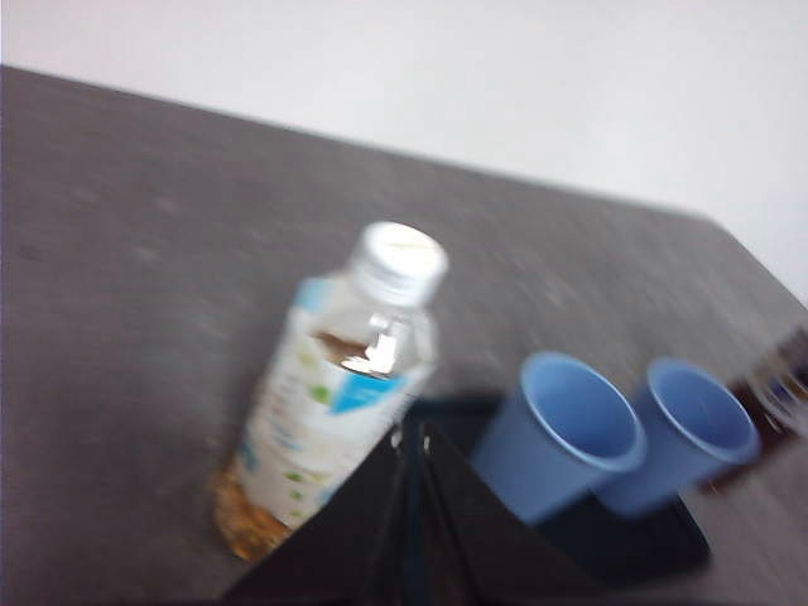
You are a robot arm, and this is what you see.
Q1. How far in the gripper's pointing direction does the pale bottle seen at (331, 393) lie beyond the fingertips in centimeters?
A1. 9.5 cm

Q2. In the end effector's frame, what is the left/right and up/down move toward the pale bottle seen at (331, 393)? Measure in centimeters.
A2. 3.3 cm left, 4.2 cm down

